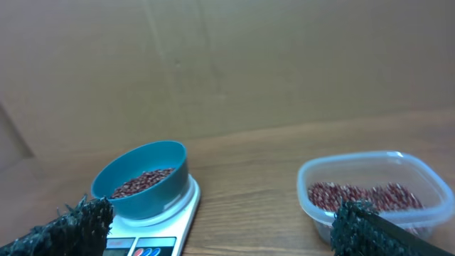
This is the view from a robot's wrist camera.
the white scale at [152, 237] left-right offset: 115 millimeters to the left
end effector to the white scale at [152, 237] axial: 182 millimeters
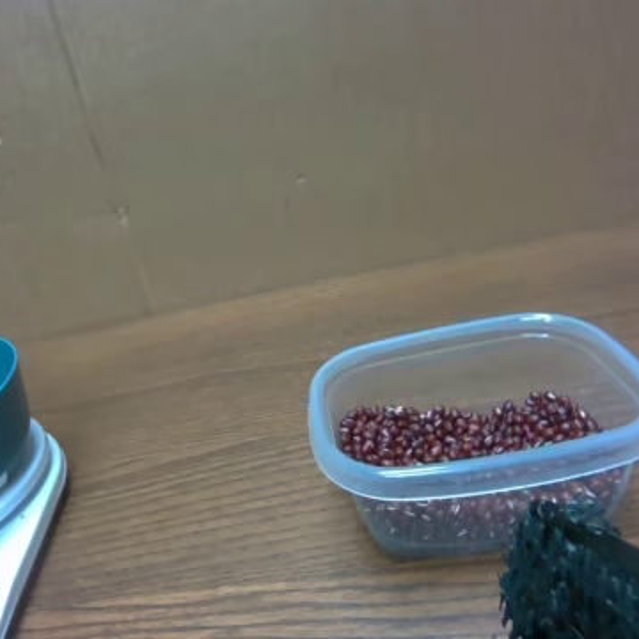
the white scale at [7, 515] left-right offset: 144 millimeters to the left
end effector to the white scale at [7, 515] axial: 198 millimeters
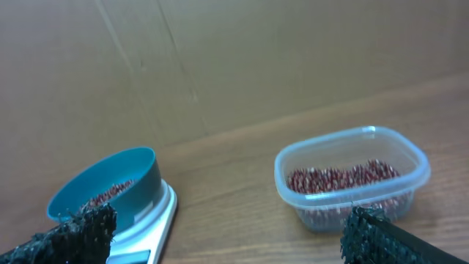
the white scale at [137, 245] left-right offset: 135 millimeters to the left
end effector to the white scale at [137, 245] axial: 163 millimeters
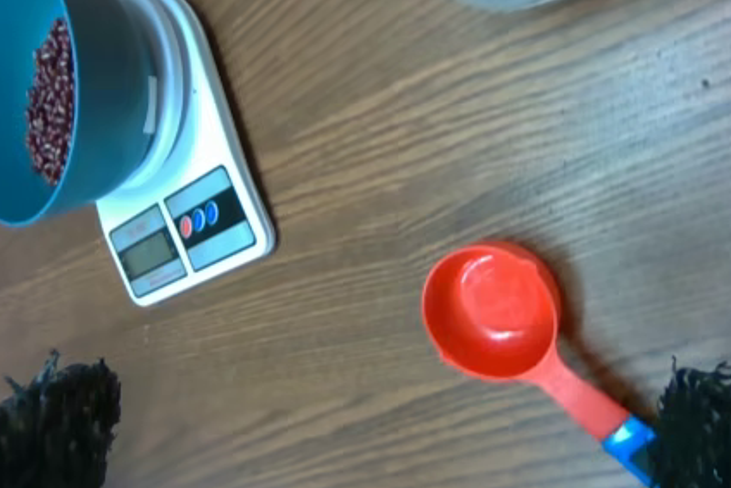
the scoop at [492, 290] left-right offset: 47 millimeters to the right
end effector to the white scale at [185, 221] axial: 264 millimeters
